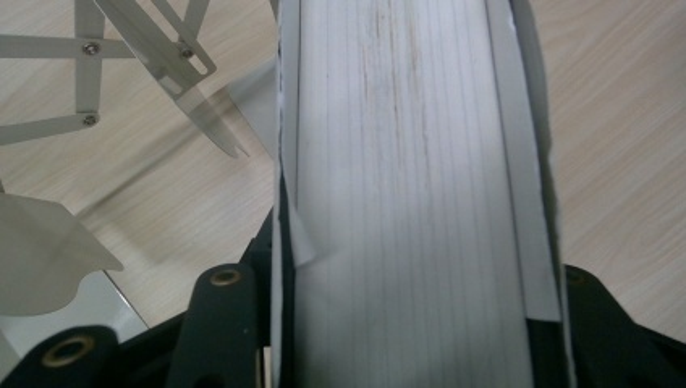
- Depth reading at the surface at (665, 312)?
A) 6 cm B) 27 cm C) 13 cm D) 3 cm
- B)
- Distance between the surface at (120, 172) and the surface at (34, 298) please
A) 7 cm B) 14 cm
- B)
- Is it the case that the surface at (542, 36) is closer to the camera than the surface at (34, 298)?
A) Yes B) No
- B)
